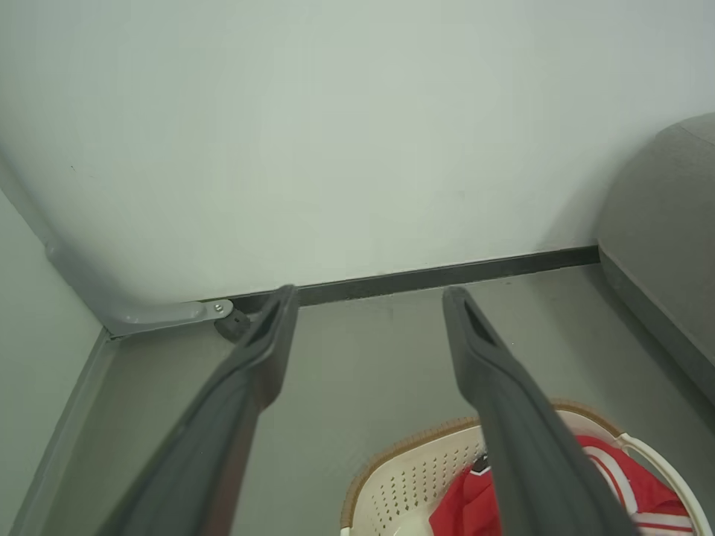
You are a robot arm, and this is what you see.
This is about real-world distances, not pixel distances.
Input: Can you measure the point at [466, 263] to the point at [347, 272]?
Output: Just about 24 cm.
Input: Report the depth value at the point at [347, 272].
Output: Around 68 cm.
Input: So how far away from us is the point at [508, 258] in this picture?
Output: The depth is 70 cm.
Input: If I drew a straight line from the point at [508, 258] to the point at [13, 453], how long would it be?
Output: ~81 cm
